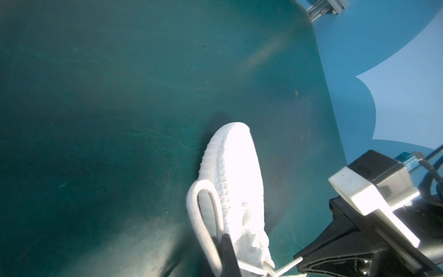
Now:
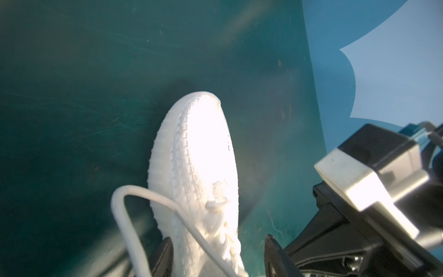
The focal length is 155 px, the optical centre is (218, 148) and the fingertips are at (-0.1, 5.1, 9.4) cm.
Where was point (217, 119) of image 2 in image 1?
[247, 142]
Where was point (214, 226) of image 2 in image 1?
[246, 221]
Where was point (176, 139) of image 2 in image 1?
[219, 156]
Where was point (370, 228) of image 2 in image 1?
[378, 236]
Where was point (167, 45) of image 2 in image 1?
[212, 90]
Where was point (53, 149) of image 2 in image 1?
[147, 160]
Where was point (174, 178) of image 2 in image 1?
[217, 184]
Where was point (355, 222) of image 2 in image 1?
[365, 230]
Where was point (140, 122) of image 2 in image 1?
[194, 144]
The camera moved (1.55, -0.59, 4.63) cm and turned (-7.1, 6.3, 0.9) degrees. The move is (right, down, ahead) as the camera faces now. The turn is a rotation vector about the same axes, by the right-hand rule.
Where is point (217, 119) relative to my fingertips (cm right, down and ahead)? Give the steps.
In image 1: (247, 142)
Lens distortion: small
Without the rotation = (247, 142) rotated by (7.1, -6.3, -0.9) degrees = (230, 122)
Parallax in x = 230 - 217 = 13 px
Pixels from centre = 230 - 218 = 12 px
Depth = (focal length * move right - pixels from centre * move ahead) / parallax = (155 * 1.55 - 12 * 4.63) / 13 = (240.25 - 55.56) / 13 = 184.69 / 13 = 14.2 cm
Right of the camera: about -0.1 cm
Down from the camera: about -2.4 cm
From the fingertips = (right, down, depth) - fingertips = (-0.1, -2.4, 14.2) - (-0.1, 5.1, 9.4) = (0.0, -7.5, 4.8) cm
Between the fingers? no
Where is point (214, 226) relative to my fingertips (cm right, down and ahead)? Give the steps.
In image 1: (246, 221)
Lens distortion: small
Without the rotation = (246, 221) rotated by (7.1, -6.3, -0.9) degrees = (229, 198)
Parallax in y = 198 - 226 = -28 px
Pixels from centre = 198 - 148 = 50 px
Depth = (focal length * move down - pixels from centre * move ahead) / parallax = (155 * (-0.59) - 50 * 4.63) / (-28) = (-91.45 - 231.5) / (-28) = -322.95 / (-28) = 11.5 cm
Right of the camera: about -0.3 cm
Down from the camera: about 5.4 cm
From the fingertips = (right, down, depth) - fingertips = (-0.3, 5.4, 11.5) - (-0.1, 5.1, 9.4) = (-0.2, 0.3, 2.1) cm
Between the fingers? no
